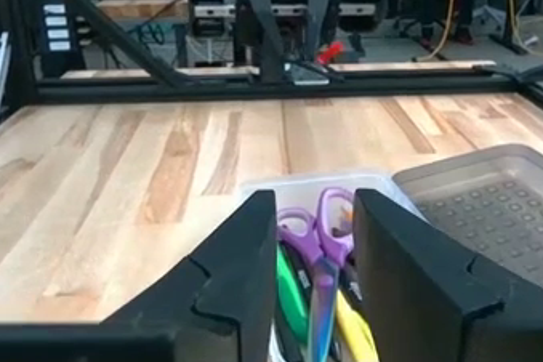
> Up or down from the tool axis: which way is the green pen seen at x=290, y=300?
To aim directly at the green pen seen at x=290, y=300, the end effector must shift, in its own frame, down.
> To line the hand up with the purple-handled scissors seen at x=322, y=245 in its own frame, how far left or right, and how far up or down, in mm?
It's 21 mm right and 165 mm down in the gripper's frame.
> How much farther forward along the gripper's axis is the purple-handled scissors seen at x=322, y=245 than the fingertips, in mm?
Around 246 mm forward.
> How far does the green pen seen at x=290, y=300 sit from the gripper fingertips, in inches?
10.5 in.
